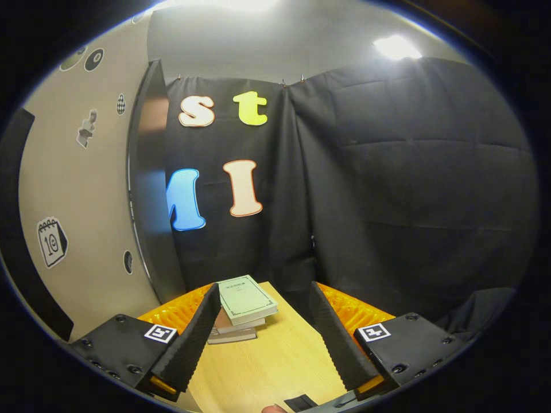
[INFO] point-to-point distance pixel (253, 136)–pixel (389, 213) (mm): 803
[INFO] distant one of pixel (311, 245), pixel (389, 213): pixel (311, 245)
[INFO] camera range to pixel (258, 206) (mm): 952
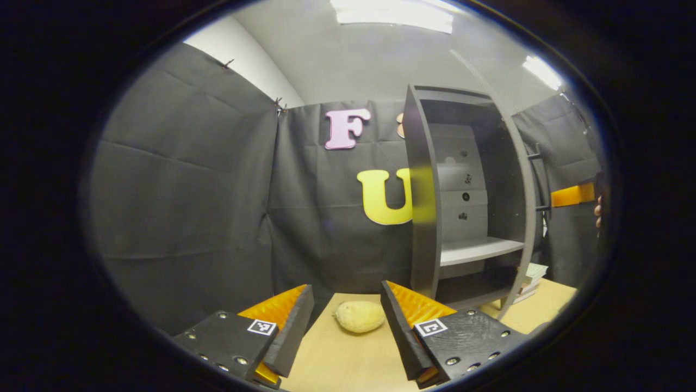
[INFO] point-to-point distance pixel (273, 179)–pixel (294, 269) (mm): 123
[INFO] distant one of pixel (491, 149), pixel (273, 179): pixel (273, 179)
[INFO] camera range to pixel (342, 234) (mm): 183
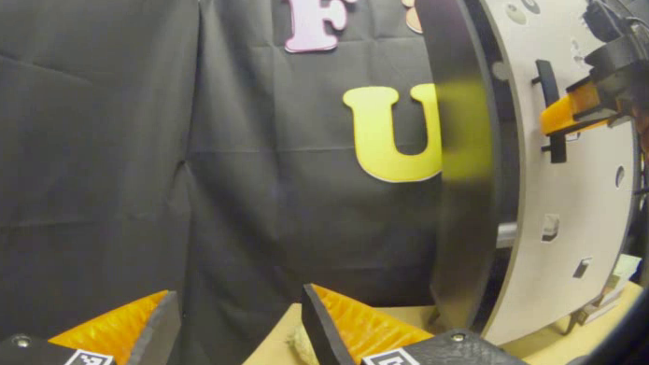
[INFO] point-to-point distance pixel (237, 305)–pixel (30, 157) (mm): 966
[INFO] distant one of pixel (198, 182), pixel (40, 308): pixel (198, 182)
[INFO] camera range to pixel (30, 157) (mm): 443
